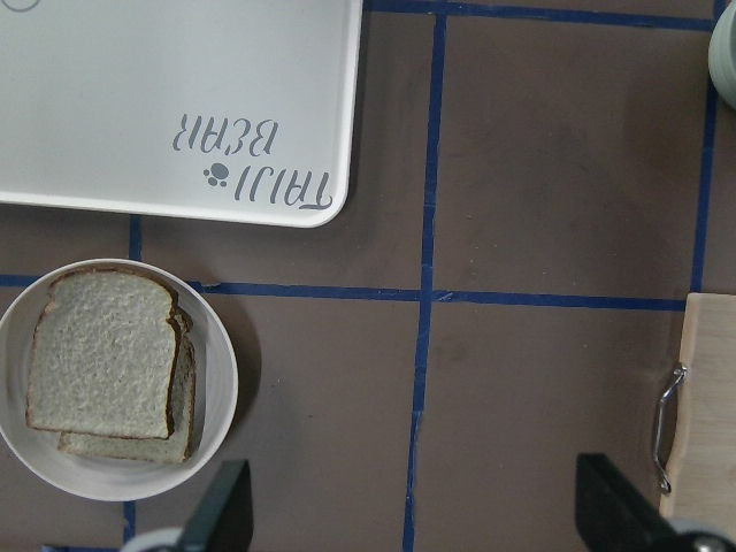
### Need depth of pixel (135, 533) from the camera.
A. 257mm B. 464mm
B.

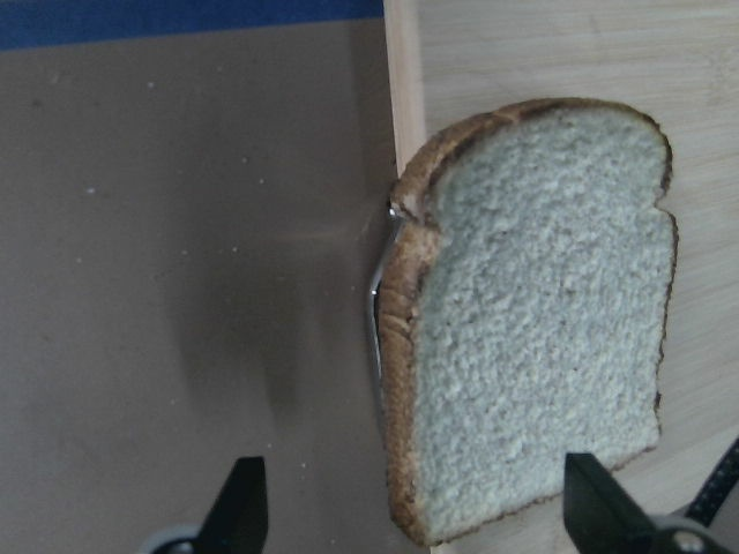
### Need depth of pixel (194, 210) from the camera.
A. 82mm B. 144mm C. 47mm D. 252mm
B.

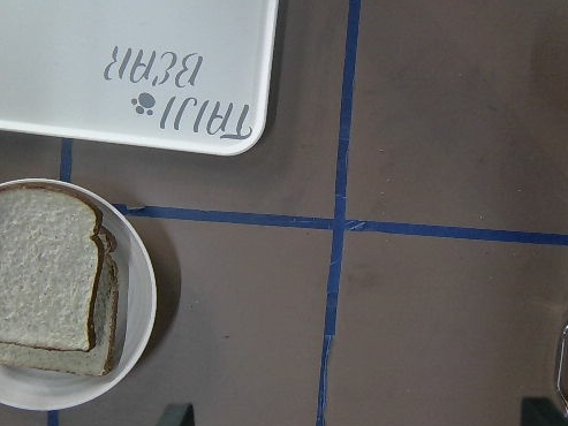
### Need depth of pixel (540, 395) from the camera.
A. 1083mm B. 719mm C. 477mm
C.

